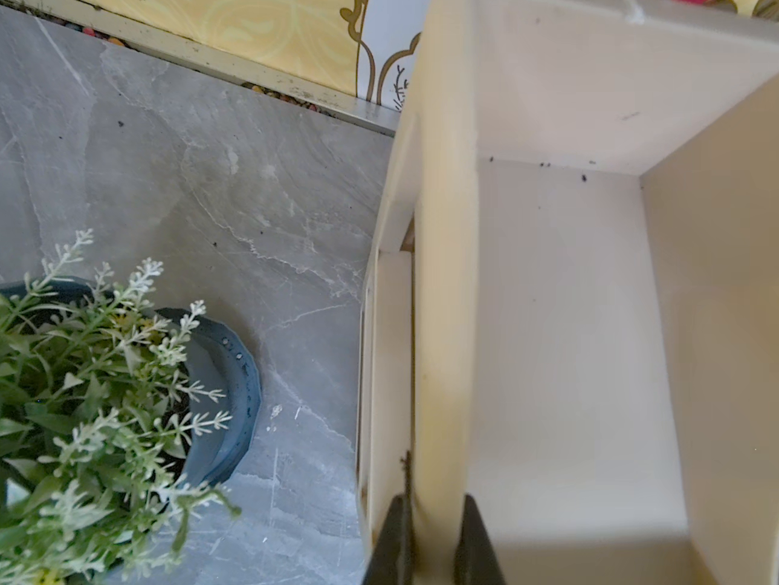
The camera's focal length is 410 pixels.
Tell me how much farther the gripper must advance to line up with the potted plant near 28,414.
Roughly 5.1 centimetres ahead of the tips.
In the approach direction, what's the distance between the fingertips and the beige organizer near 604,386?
About 6.3 centimetres.
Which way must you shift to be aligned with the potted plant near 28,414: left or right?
The potted plant near 28,414? left.
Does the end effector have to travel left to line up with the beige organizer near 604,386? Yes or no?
no
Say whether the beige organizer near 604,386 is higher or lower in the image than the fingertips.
In the image, the beige organizer near 604,386 appears higher than the fingertips.
